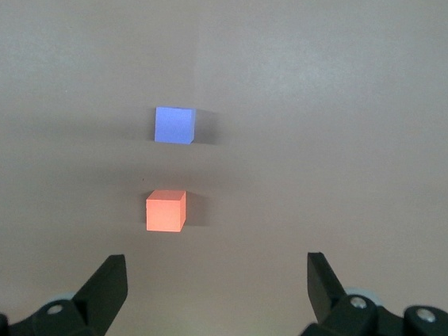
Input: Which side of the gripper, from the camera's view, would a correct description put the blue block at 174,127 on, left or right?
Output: left
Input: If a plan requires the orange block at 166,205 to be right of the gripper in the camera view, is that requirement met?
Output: no
